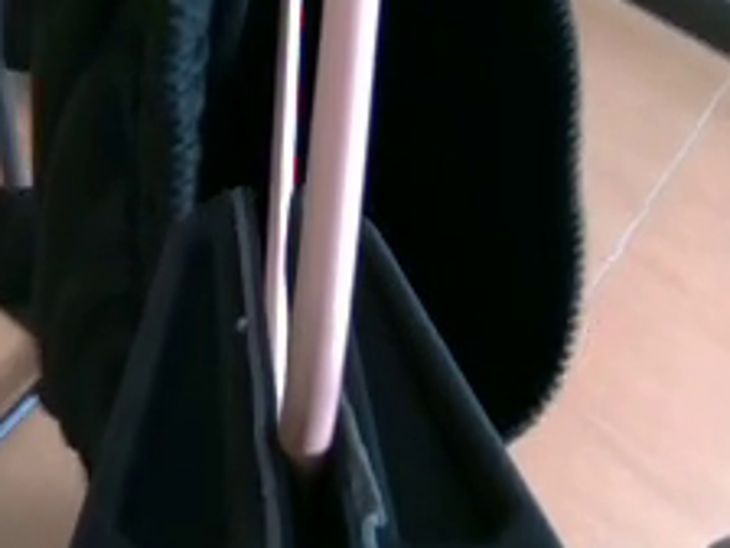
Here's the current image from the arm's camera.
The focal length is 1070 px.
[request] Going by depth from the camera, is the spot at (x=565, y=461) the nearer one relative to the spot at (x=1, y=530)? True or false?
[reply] False
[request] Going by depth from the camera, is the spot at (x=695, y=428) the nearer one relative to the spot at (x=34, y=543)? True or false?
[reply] False
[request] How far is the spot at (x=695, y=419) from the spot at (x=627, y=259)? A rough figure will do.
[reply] That's roughly 0.2m.
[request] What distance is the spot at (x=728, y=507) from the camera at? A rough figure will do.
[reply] I'd say 1.2m.
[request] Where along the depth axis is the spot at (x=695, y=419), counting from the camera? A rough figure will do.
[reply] 1.3m, roughly.
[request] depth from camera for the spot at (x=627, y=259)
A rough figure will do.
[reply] 1.4m or so.
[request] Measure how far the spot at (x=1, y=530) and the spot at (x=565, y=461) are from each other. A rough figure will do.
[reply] Just about 0.6m.
